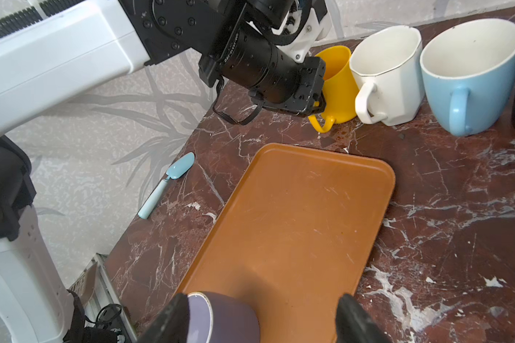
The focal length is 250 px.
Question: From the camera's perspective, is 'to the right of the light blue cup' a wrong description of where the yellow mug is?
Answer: Yes

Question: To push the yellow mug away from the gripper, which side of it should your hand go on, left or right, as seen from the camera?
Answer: Left

